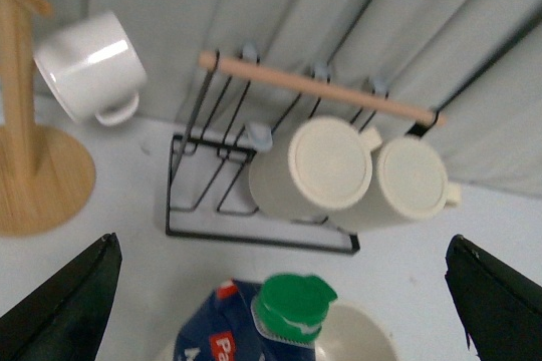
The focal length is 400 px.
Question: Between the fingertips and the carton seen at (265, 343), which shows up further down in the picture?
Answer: the carton seen at (265, 343)

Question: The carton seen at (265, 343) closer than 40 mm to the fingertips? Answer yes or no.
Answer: no

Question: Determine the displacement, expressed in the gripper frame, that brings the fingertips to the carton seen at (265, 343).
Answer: 2 mm to the right, 79 mm down, 25 mm forward

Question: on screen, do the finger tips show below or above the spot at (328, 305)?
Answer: above

